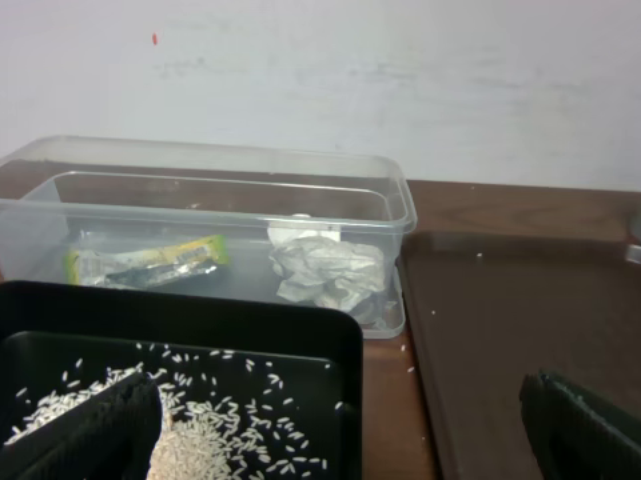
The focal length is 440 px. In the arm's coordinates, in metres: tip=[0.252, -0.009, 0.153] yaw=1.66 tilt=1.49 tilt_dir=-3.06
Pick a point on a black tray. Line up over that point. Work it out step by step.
Black tray: at (12, 338)
Going straight down, the gripper lands: below the image
Error right in the image: about -0.222 m
Error up in the image: about 0.167 m
Image right, in the arm's axes = (cos(yaw), sin(yaw)) = (cos(1.66), sin(1.66)) = (-0.089, 0.996)
Image up, in the arm's axes = (-sin(yaw), cos(yaw)) = (-0.996, -0.089)
Move = error right * image right + error up * image up = -0.222 * (-0.089, 0.996) + 0.167 * (-0.996, -0.089) = (-0.147, -0.236) m
Goal = tip + move = (0.252, -0.009) + (-0.147, -0.236) = (0.105, -0.245) m
Distance to move = sqrt((-0.147)^2 + (-0.236)^2) = 0.278 m
Already lined up (within 0.02 m)? 0.278 >= 0.02, so no
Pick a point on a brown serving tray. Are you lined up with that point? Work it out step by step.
Brown serving tray: at (582, 308)
Going straight down, the gripper lands: below the image
Error right in the image: about 0.238 m
Error up in the image: about 0.240 m
Image right, in the arm's axes = (cos(yaw), sin(yaw)) = (cos(1.66), sin(1.66)) = (-0.089, 0.996)
Image up, in the arm's axes = (-sin(yaw), cos(yaw)) = (-0.996, -0.089)
Move = error right * image right + error up * image up = 0.238 * (-0.089, 0.996) + 0.240 * (-0.996, -0.089) = (-0.260, 0.216) m
Goal = tip + move = (0.252, -0.009) + (-0.260, 0.216) = (-0.008, 0.207) m
Distance to move = sqrt((-0.260)^2 + 0.216^2) = 0.338 m
Lined up (within 0.02 m)? 0.338 >= 0.02, so no
